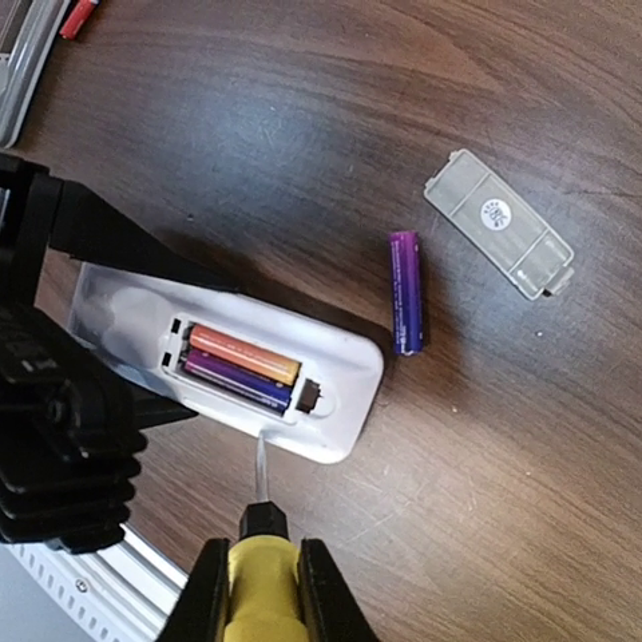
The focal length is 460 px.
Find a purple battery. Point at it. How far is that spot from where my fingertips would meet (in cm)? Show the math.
Where the fingertips would meet: at (265, 561), depth ≈ 9.2 cm
Purple battery: at (404, 241), depth ≈ 15.0 cm
Ahead = object depth − fingertip depth = 15.0 − 9.2 = 5.8 cm
Right of the fingertips ≈ 4.9 cm
Down from the fingertips ≈ -8.1 cm
Straight-line distance = √(ahead² + right² + down²) = √(5.8² + 4.9² + (-8.1)²) = 11.1 cm
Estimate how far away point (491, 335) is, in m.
0.148
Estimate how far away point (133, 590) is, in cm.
23.7
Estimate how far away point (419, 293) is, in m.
0.153
